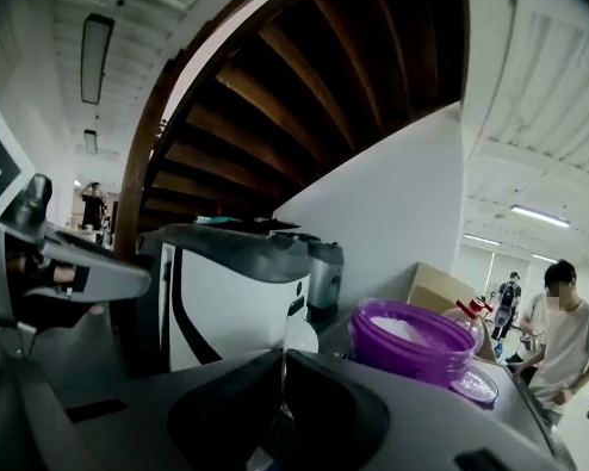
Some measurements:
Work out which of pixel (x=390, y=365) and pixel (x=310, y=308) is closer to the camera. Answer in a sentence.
The closer one is pixel (x=390, y=365).
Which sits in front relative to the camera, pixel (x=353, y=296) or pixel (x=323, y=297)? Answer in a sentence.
Pixel (x=323, y=297) is in front.
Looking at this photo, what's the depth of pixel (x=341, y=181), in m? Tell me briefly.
1.58 m or so.
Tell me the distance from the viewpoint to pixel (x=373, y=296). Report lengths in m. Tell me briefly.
Estimated at 1.35 m.
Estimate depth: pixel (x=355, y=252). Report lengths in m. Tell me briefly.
About 1.47 m.
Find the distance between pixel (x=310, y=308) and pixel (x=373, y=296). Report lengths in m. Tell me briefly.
Roughly 0.64 m in a straight line.
